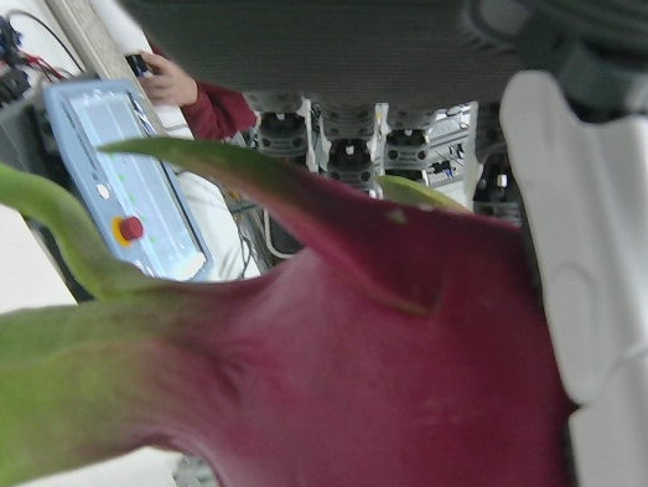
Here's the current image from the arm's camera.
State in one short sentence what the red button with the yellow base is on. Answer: The red button is on the blue-framed control panel.
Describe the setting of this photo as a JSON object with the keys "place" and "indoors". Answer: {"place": "robotics lab or workshop", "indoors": true}
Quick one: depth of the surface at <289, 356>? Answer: Looking through the camera, the surface at <289, 356> is about 10.6 centimeters away.
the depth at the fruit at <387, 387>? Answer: The distance between the camera and the fruit at <387, 387> comes out to 9.6 centimeters.
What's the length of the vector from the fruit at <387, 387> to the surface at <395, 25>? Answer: Between the fruit at <387, 387> and the surface at <395, 25>, the distance is 5.7 centimeters.
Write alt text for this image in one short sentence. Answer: A close-up of a pinkish-red dragon fruit with green tips by a robotic hand, with a person's hand and a control panel behind it.
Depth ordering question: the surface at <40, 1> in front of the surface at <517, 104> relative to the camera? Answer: no
